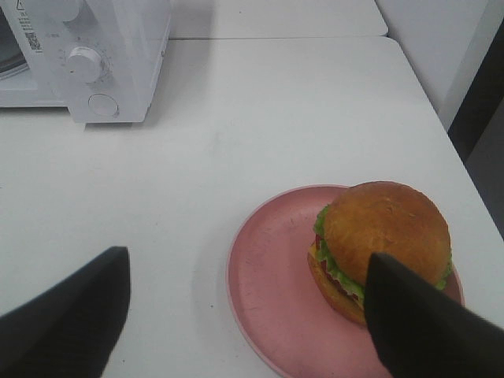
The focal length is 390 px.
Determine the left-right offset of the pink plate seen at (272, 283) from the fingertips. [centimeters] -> 1.8 centimetres right.
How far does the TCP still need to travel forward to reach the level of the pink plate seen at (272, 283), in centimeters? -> 20.6 centimetres.
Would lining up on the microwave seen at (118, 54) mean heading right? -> No.
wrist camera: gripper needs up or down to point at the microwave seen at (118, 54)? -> Up.
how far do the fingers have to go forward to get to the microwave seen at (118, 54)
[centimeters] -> 37.4 centimetres.
